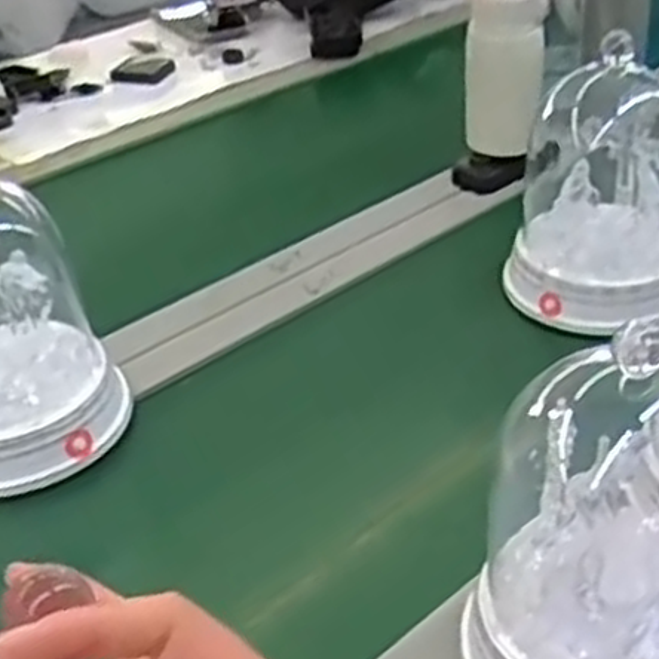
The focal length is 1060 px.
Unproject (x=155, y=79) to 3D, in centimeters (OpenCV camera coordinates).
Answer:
(-19.7, -28.6, 128.2)

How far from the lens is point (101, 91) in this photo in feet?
4.131

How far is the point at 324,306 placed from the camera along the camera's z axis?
885 mm

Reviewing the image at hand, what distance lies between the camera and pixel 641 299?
30.53 inches

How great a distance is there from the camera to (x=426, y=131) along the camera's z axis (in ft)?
4.216

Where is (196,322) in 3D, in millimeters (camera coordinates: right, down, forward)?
(-104, -4, 861)

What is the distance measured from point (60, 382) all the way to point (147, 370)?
3.58 inches

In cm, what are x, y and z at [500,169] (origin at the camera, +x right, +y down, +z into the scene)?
(16.3, -15.0, 100.3)

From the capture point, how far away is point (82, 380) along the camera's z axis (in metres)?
0.725

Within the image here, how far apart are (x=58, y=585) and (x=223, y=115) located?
1016mm

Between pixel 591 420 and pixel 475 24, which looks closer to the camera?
pixel 591 420

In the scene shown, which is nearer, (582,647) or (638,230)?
(582,647)

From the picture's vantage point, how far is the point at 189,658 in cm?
26.1

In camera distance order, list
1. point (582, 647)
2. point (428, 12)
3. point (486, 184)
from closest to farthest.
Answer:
point (582, 647)
point (486, 184)
point (428, 12)

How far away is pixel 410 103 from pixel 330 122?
0.098m

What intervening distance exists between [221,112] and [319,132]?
4.70 inches

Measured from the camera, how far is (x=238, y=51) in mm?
1340

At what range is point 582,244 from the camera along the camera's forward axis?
33.18 inches

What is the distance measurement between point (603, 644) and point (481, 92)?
0.615m

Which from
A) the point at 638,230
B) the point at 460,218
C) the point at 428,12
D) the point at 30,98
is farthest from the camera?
the point at 428,12

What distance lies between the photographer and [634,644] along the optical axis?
494 millimetres

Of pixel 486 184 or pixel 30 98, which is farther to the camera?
pixel 30 98

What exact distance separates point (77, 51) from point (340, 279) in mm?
643
